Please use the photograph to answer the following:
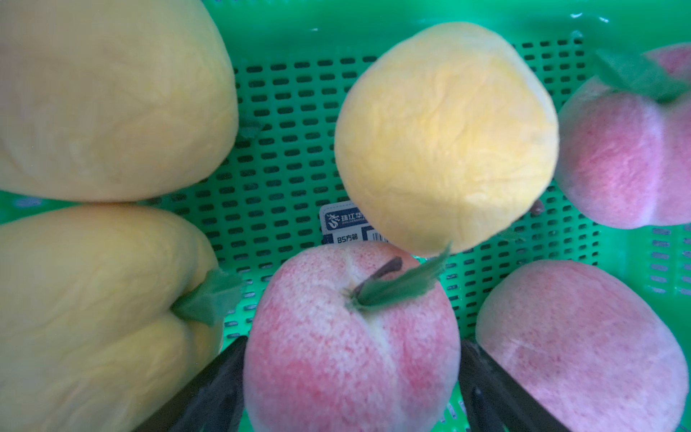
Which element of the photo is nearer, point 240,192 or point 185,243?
point 185,243

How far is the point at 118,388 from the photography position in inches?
2.50

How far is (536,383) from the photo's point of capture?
99mm

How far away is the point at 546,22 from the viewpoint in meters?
0.135

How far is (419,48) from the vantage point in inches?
2.72

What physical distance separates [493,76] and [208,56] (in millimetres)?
79

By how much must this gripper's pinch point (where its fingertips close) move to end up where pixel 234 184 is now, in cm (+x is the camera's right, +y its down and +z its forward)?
(-5.8, -6.4, 2.6)

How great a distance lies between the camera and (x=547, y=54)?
139mm

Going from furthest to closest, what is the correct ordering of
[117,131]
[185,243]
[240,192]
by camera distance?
[240,192], [185,243], [117,131]

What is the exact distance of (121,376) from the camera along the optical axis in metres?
0.064

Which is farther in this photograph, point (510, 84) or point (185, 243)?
point (185, 243)

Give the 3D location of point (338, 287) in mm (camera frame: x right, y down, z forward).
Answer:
(-4, 21, 75)

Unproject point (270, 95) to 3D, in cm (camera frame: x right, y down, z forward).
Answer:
(-4.0, -5.5, 12.0)

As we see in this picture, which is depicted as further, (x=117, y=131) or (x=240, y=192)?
(x=240, y=192)

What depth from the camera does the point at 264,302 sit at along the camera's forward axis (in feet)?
0.251

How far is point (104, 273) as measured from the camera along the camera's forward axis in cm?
6.5

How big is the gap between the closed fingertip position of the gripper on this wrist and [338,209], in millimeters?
63

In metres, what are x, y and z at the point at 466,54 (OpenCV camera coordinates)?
(0.031, -0.040, 0.065)

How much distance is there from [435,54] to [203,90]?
6.6 cm

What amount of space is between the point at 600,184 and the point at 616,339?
0.059 m

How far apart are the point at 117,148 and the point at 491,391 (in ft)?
0.392

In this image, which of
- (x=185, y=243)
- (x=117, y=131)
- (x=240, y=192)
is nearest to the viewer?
(x=117, y=131)

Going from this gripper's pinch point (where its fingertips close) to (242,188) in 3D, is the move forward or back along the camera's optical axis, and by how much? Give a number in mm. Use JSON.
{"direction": "forward", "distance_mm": 26}

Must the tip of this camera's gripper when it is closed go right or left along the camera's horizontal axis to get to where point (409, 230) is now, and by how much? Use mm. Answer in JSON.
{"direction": "right", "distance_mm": 19}

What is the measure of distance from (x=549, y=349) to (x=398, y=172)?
9.5 cm

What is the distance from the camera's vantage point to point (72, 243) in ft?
0.215
